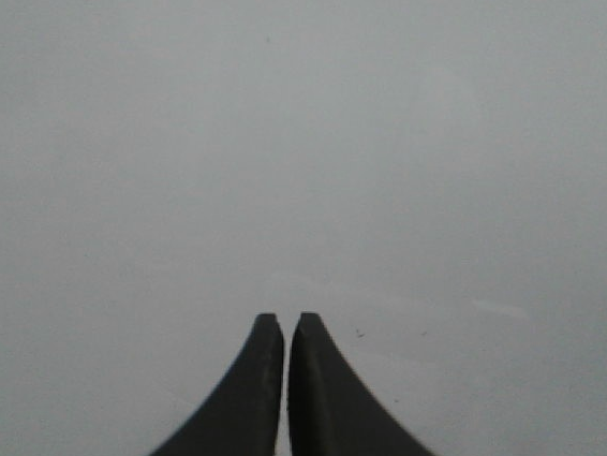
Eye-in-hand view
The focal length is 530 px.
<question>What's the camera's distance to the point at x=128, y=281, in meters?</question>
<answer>I'd estimate 0.257 m.</answer>
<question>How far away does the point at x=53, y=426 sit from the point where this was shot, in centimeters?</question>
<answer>The point at x=53, y=426 sits about 25.9 cm away.</answer>
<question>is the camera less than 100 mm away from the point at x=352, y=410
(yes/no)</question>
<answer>Yes.</answer>
